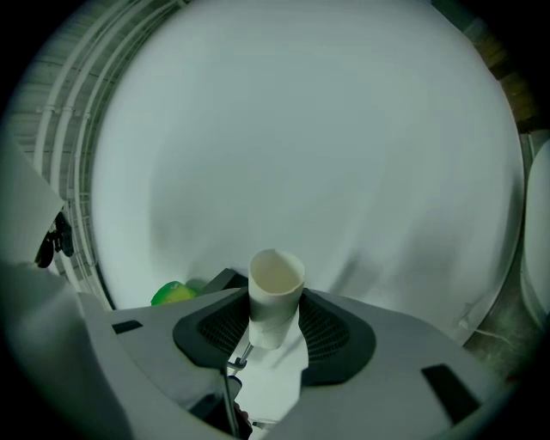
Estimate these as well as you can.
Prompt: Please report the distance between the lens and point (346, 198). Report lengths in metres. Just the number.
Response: 0.148

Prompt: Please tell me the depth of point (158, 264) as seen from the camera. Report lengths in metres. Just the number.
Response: 0.249

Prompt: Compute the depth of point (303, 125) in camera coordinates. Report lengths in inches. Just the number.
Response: 5.6

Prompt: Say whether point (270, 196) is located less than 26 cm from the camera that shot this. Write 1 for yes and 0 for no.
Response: 1

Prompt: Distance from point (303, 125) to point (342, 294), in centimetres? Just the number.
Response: 24.4

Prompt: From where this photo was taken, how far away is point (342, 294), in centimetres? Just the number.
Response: 17.0

